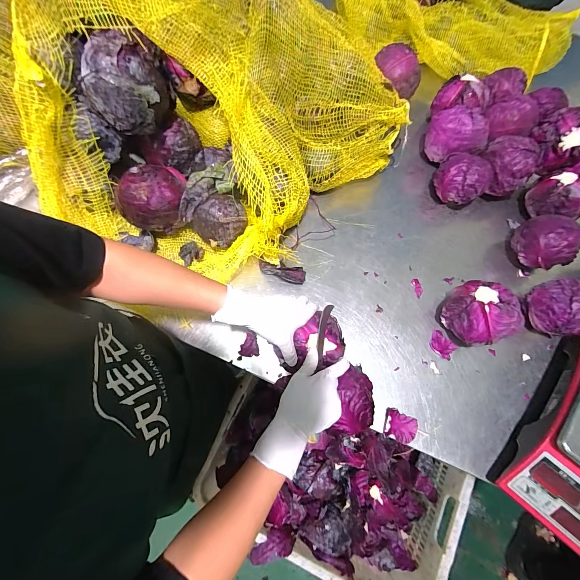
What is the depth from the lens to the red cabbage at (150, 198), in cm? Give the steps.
Edges: (114, 189), (185, 189)
Physical size across the line of sight ~ 13.4 cm
Size in the image = 185 - 114 = 71 px
Focal length ~ 290 px
Distance from the camera = focal length * physical size / size in the image = 290 * 13.4 / 71 = 54.7 cm
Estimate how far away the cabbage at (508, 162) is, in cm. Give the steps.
Edges: (508, 135), (508, 196)
Physical size across the line of sight ~ 13.1 cm
Size in the image = 196 - 135 = 61 px
Distance from the camera = focal length * physical size / size in the image = 290 * 13.1 / 61 = 62.3 cm
